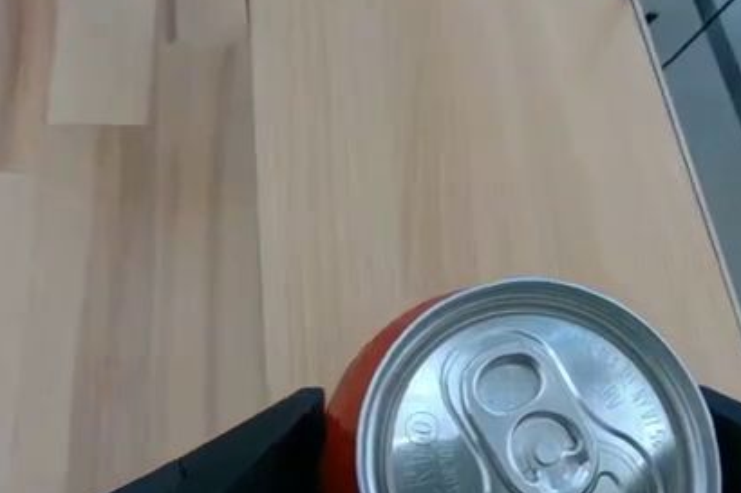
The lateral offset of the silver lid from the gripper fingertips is 0.2 cm to the right.
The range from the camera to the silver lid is 8.6 cm.
